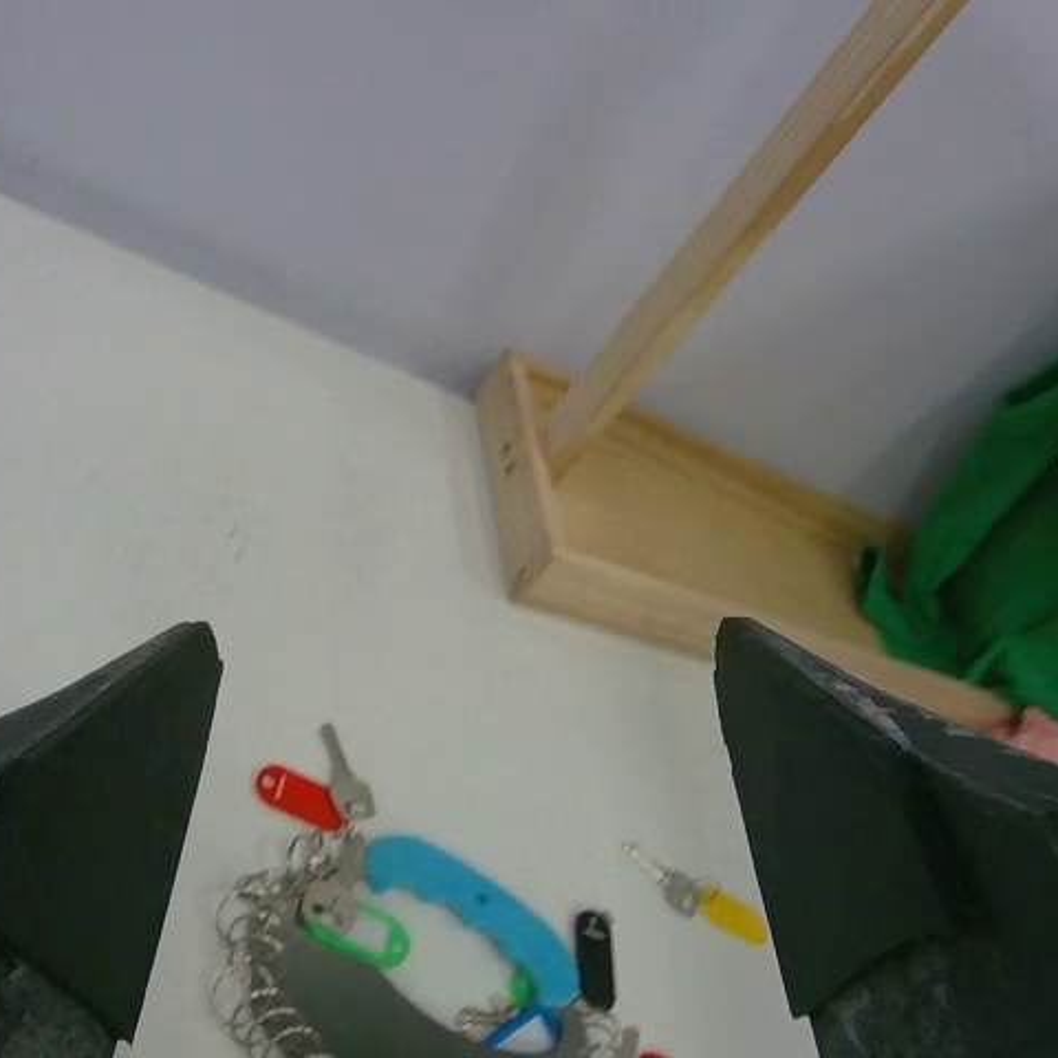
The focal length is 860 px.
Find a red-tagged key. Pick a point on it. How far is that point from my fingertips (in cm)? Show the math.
Where the fingertips would meet: pixel (462, 638), depth ~ 14.9 cm
Red-tagged key: pixel (283, 787), depth ~ 39.4 cm
Ahead = object depth - fingertip depth = 39.4 - 14.9 = 24.5 cm
Right of the fingertips ~ -8.6 cm
Down from the fingertips ~ 10.0 cm
Total distance = sqrt(ahead**2 + right**2 + down**2) = sqrt(24.5**2 + (-8.6)**2 + 10.0**2) = 27.8 cm
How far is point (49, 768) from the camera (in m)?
0.089
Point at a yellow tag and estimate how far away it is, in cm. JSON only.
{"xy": [739, 920], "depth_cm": 48.8}
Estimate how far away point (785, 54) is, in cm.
57.7
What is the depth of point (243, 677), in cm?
42.6
